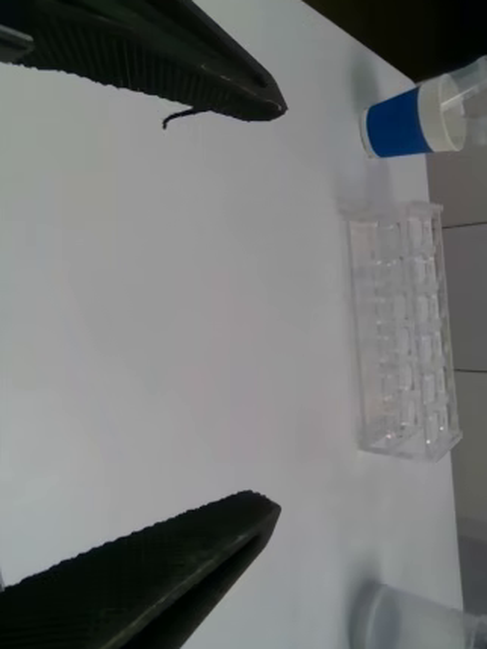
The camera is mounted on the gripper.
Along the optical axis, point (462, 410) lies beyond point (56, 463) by 104.4 centimeters.
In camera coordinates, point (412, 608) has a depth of 46.5 centimeters.
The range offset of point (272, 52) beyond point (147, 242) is 9.4 centimeters.
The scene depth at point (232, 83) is 9.1 centimeters.
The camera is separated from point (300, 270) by 42.5 centimeters.
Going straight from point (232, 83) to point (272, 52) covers 36.1 centimeters.
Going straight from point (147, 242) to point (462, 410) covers 121.8 centimeters.
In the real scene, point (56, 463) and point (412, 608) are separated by 36.5 centimeters, point to point.
